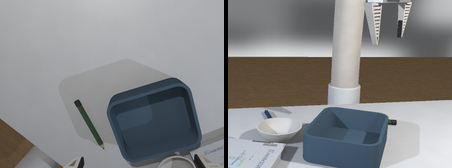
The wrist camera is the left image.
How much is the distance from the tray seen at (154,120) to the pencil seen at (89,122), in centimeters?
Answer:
About 12.8 centimeters
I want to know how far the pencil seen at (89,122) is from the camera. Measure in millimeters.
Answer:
About 334 millimeters
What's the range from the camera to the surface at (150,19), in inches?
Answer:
About 11.2 inches
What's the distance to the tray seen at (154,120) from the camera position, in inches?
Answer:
About 12.9 inches
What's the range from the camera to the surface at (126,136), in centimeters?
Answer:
About 34.1 centimeters
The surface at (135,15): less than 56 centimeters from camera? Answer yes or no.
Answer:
Yes
